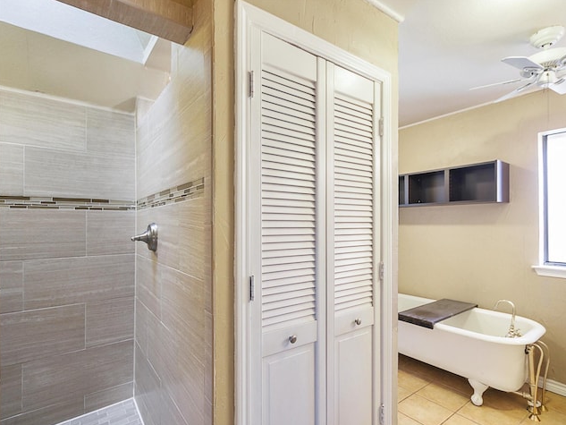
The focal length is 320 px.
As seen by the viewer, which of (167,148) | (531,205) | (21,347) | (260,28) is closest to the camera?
(260,28)

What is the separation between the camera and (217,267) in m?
1.11

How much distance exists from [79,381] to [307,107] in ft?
7.43

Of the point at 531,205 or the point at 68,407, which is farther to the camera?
the point at 531,205

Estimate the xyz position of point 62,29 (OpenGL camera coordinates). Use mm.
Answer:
(-1165, 962, -1673)

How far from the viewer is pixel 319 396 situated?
1.36m

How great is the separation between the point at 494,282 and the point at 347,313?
2.25m

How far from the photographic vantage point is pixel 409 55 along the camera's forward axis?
2.15 metres

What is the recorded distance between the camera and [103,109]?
217 centimetres

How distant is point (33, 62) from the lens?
5.73 feet

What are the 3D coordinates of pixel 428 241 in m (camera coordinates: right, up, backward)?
(1.61, -0.32, -3.50)

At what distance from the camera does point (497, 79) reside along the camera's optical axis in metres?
2.51

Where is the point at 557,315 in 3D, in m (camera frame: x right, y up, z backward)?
(2.24, -0.84, -2.58)

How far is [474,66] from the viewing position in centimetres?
230

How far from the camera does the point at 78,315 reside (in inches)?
82.3

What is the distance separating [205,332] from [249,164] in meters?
0.64

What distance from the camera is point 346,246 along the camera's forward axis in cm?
149

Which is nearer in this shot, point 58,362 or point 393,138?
point 393,138

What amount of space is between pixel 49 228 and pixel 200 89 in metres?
1.50

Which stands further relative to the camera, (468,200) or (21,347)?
(468,200)

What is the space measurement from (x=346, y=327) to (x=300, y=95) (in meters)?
1.06

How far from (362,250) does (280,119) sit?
0.75 meters

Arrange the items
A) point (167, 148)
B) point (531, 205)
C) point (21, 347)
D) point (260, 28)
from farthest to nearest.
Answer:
point (531, 205) > point (21, 347) > point (167, 148) > point (260, 28)
